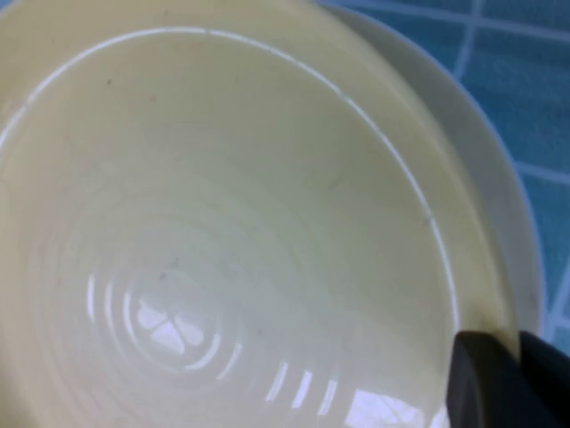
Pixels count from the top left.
Q1. From where this photo was taken, how far away is pixel 522,144?
A1. 18.1 centimeters

Q2. Pixel 485,41 — depth?
A2. 18.4 centimeters

Q3. Distance of pixel 485,41 relative to pixel 564,44?
A3. 2.4 centimeters

Q4. What's the camera's distance to pixel 564,44?
A4. 17.5 centimeters

Q5. From this vantage point, how far off is pixel 501,128?
A5. 18.3 centimeters

Q6. Find the depth of pixel 492,43.
A6. 18.4 centimeters

Q7. Pixel 561,118 is how far from the camera?
A7. 17.6 centimeters

